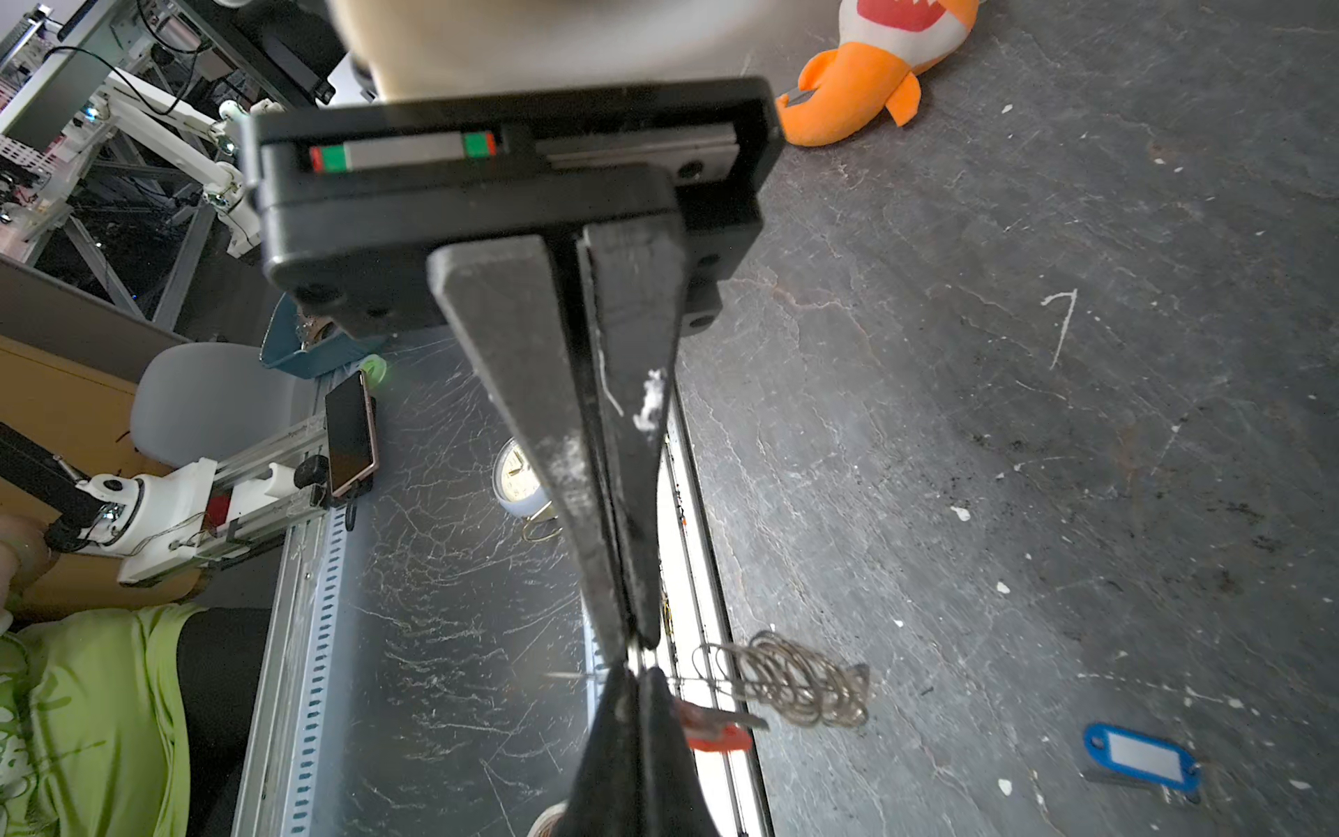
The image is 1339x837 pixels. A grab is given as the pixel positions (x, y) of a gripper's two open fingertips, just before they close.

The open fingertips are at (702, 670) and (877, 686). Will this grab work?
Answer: Yes

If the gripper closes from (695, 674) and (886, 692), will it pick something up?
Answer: Yes

